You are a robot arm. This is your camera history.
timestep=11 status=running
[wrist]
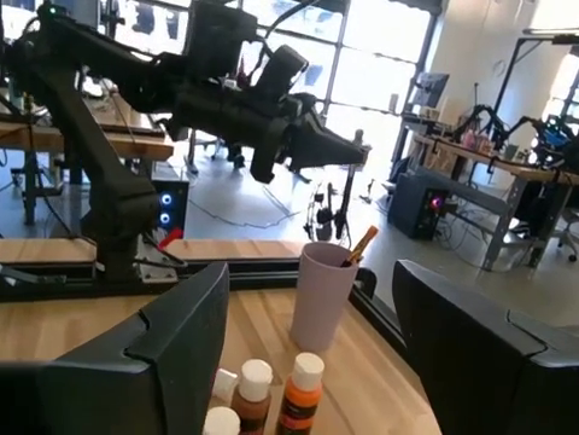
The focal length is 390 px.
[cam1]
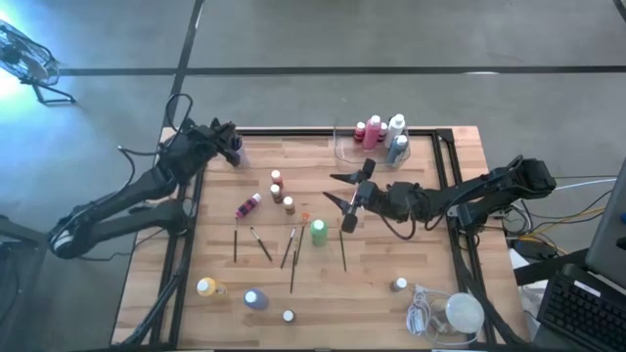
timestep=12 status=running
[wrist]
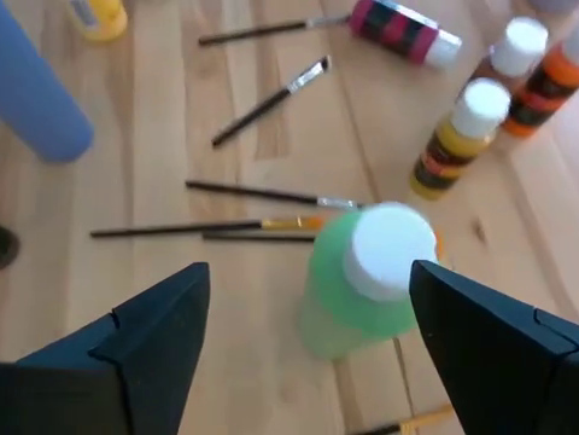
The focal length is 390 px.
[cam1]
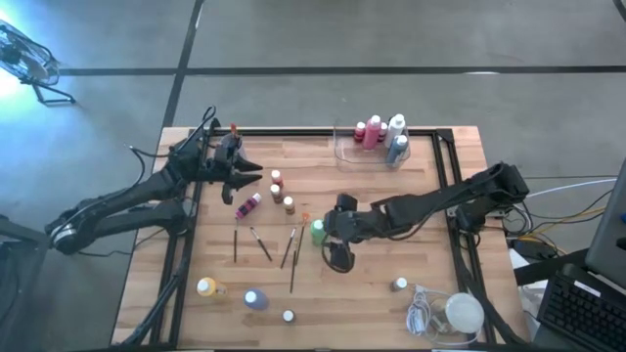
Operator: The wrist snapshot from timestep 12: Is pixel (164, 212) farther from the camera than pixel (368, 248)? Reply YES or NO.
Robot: YES
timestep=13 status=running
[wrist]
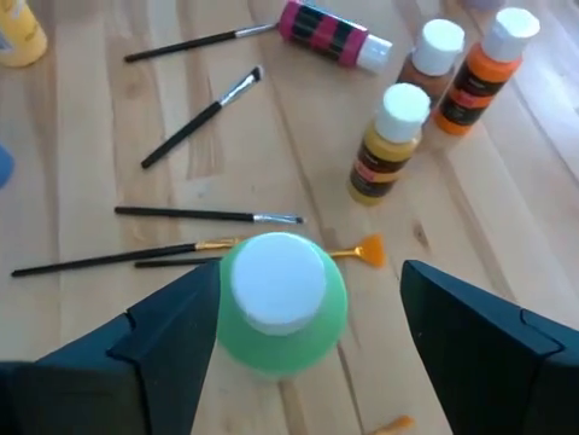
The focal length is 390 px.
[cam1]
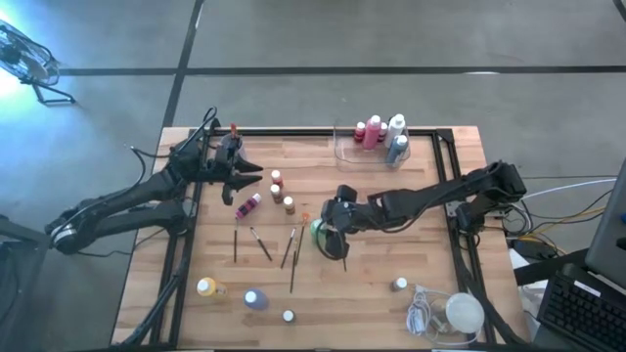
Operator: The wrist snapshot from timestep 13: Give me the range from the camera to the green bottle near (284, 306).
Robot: Roughly 11 centimetres
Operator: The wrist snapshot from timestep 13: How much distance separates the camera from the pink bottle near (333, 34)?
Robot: Roughly 33 centimetres
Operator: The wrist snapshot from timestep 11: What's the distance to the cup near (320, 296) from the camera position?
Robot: Roughly 50 centimetres
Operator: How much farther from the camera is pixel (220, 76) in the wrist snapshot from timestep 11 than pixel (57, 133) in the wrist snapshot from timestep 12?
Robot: 12 centimetres
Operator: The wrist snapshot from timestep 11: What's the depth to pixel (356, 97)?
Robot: Roughly 500 centimetres
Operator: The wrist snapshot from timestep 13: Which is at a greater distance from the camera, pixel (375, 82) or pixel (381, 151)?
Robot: Pixel (375, 82)
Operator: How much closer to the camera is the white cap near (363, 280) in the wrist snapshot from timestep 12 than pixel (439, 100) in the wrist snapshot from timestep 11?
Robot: 385 centimetres
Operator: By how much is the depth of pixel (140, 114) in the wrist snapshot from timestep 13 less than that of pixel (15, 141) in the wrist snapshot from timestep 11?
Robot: 103 centimetres
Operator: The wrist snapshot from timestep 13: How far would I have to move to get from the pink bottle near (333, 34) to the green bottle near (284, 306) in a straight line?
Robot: Roughly 29 centimetres
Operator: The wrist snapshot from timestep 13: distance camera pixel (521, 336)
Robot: Roughly 7 centimetres
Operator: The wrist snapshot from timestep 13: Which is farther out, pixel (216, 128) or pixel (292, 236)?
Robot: Pixel (216, 128)
